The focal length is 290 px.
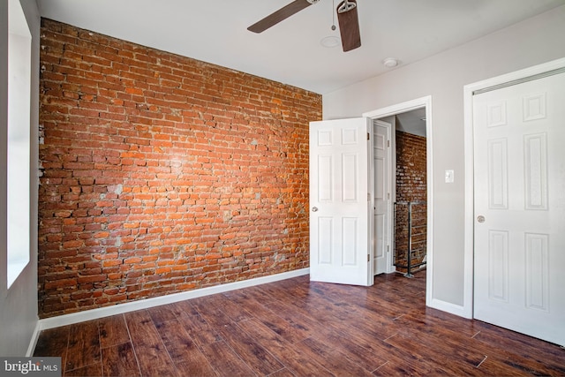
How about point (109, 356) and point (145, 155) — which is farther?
point (145, 155)

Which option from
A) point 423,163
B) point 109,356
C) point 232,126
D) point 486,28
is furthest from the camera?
point 423,163

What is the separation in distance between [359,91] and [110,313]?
373 cm

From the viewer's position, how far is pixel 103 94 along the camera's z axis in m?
2.67

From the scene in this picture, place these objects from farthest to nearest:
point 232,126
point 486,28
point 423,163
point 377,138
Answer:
point 423,163 > point 377,138 > point 232,126 > point 486,28

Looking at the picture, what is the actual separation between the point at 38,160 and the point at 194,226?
57.3 inches

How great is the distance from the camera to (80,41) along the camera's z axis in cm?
257

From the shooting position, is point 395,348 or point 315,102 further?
point 315,102

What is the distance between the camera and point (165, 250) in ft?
9.72

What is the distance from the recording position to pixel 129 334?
2.34m

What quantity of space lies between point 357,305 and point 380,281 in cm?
100

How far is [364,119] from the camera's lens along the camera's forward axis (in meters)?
3.60

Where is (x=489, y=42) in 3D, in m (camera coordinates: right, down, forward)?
(1.85, -1.30, 2.57)

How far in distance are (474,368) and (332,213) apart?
2.17m

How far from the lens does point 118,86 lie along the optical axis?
2.74m

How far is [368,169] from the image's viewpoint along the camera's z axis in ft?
12.0

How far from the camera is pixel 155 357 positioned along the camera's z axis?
2.03 m

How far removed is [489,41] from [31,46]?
146 inches

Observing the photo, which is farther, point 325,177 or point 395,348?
point 325,177

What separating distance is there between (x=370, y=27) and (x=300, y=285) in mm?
2893

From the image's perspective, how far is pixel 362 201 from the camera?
3.61 metres

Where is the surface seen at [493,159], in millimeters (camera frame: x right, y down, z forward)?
(1875, -259, 2555)

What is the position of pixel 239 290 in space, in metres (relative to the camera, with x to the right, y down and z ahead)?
(-0.51, 1.21, 3.41)
